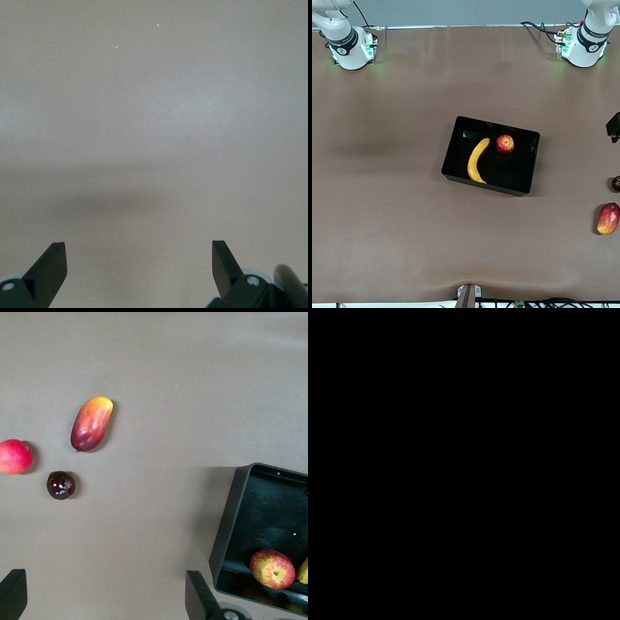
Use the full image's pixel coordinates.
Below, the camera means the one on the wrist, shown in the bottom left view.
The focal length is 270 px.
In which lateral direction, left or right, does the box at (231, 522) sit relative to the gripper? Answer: Right
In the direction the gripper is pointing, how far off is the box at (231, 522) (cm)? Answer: 31.7 cm
